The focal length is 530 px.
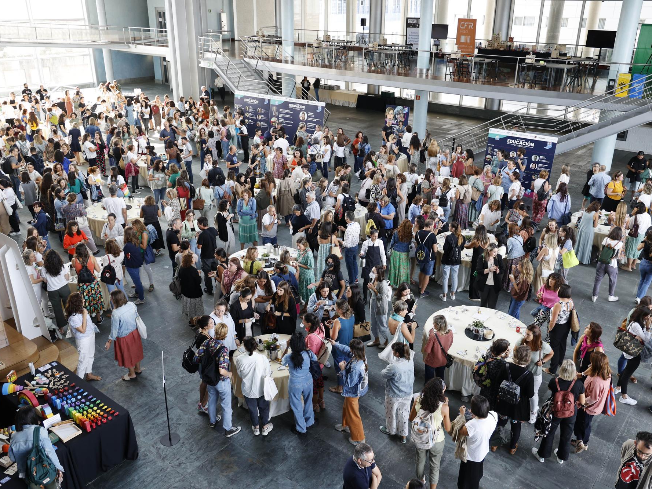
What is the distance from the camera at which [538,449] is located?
5.63 meters

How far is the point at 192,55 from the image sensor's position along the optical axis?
23.3 metres

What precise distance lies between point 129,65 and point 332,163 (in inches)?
814

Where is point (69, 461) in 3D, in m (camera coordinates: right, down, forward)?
(-2.36, 2.00, 4.92)

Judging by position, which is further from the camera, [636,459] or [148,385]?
[148,385]

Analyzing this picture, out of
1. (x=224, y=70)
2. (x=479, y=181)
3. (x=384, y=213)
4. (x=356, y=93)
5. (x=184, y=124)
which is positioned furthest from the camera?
(x=356, y=93)

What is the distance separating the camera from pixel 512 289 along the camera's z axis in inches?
289

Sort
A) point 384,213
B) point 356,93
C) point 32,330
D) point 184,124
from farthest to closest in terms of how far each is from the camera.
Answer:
1. point 356,93
2. point 184,124
3. point 384,213
4. point 32,330

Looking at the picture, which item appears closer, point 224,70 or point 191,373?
point 191,373

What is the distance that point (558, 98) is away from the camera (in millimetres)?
13688

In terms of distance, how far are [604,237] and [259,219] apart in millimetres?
6479

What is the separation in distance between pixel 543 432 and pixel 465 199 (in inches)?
227

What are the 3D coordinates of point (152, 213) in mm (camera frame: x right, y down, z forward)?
(-2915, -524, 8964)

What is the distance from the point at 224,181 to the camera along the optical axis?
1070cm

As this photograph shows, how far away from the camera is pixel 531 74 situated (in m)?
16.9

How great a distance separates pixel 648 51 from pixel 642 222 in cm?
1115

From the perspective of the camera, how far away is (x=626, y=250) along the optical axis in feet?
30.9

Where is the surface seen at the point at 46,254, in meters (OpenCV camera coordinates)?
(-3.72, 0.13, 7.10)

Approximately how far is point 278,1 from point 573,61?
18453mm

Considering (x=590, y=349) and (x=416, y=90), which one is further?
(x=416, y=90)

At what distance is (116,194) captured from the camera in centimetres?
980

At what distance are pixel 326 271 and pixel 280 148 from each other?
5434 millimetres

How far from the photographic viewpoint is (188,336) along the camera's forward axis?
25.2ft
